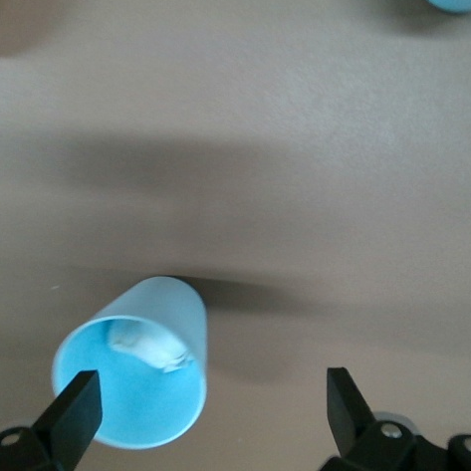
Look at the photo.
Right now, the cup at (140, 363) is 4 in from the gripper tips.
